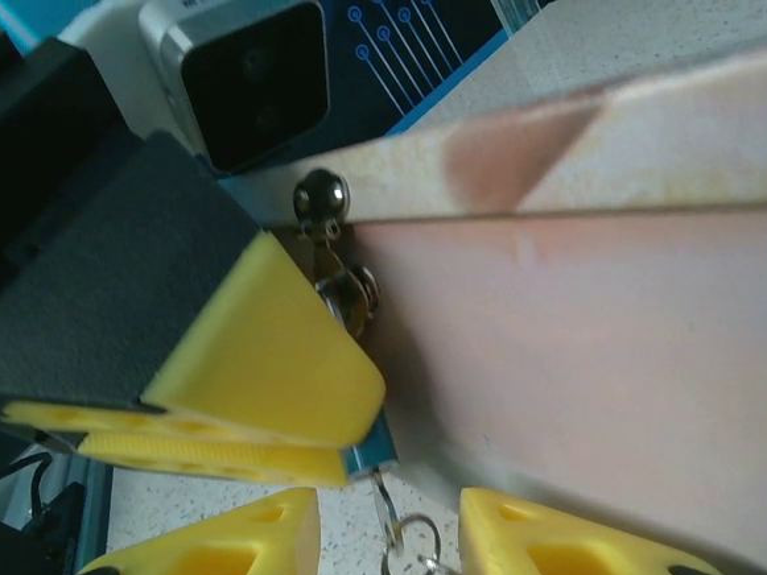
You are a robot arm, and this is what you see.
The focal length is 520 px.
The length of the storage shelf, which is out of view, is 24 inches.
Exercise: find the lateral displacement from the fingertips to the point @ (367, 451). (in millimeters) Format: JSON Positive means right.
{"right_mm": -4}
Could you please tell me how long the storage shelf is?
The storage shelf is 24 inches long.
Robot, how far forward along the approach axis is the point @ (367, 451) from your fingertips, in millimeters? Format: JSON
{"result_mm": 10}
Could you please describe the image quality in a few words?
Slightly blurry and grainy
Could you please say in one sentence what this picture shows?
A close-up view shows yellow and black gripper parts around a small metal and blue item with a ring, beside a pale panel on a speckled surface.
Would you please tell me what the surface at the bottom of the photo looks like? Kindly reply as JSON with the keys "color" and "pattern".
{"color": "off-white", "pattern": "speckled"}
